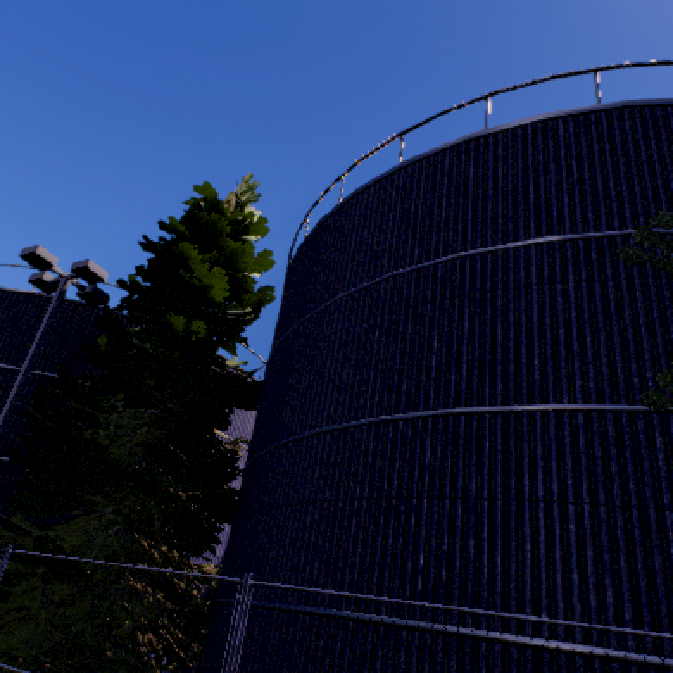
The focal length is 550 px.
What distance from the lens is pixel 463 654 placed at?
7079 mm

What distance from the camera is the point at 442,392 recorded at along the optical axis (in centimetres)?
910

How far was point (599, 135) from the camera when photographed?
1043 cm

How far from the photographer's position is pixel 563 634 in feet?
22.1

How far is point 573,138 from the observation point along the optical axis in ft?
34.7

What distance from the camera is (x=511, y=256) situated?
9786 millimetres

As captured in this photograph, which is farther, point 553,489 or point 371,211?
point 371,211

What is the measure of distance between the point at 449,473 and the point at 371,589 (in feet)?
6.78

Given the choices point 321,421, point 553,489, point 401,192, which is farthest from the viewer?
point 401,192

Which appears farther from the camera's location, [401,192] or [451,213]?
[401,192]

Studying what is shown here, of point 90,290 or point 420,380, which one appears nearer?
point 420,380

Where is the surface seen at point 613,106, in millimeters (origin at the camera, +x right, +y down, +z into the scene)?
(5177, -4312, 10612)

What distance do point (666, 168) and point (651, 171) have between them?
258 millimetres

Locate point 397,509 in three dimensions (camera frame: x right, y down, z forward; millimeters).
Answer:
(940, 2690, 8551)

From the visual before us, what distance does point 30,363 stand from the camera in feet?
43.3

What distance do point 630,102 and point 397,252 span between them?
199 inches

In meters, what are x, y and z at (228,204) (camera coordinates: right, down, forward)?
(-3.69, -4.49, 18.75)

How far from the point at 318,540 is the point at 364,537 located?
1.05 metres

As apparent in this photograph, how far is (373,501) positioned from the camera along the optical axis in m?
8.88

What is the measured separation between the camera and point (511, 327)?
9102 millimetres

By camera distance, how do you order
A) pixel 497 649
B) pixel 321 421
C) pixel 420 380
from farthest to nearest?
pixel 321 421
pixel 420 380
pixel 497 649

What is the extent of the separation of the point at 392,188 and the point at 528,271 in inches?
166

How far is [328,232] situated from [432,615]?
30.3ft
